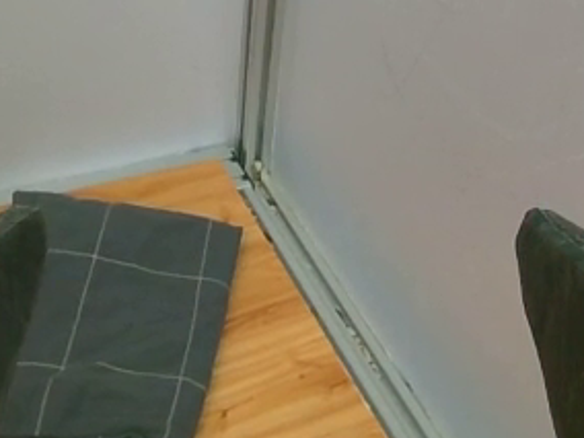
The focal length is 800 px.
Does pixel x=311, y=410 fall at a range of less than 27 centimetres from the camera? no
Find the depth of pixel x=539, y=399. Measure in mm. Somewhere near 513 millimetres.
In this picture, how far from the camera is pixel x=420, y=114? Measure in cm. 56.3 centimetres or so.
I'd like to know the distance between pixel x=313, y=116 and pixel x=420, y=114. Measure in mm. Best guess: 176 millimetres.
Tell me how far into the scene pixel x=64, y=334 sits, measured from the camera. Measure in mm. 603 millimetres from the camera.
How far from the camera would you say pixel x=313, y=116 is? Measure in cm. Looks like 72.2 centimetres.
